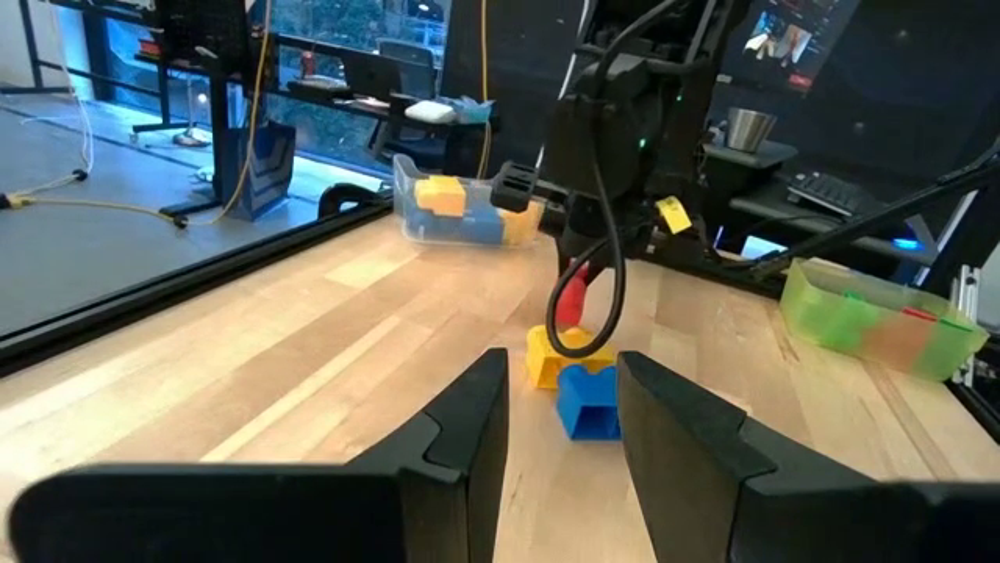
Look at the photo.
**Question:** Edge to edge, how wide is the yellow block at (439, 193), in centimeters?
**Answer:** About 6 cm.

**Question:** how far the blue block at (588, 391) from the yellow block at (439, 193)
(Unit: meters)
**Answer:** Straight line: 0.34 m.

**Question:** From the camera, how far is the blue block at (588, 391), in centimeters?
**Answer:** That's 37 cm.

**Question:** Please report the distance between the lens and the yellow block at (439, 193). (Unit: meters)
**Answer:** 0.62 m, roughly.

